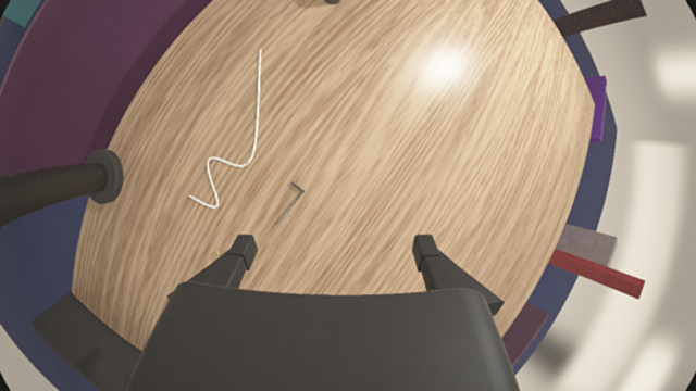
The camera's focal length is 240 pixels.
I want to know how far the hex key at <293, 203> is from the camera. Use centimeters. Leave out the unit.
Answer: 34.8
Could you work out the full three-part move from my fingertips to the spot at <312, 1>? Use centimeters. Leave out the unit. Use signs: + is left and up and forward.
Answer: [5.4, 20.9, 33.8]
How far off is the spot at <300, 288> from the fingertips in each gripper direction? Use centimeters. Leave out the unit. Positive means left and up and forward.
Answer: [7.1, -23.4, 15.2]
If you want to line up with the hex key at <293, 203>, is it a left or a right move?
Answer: left
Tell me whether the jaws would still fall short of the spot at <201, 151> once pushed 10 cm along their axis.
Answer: yes
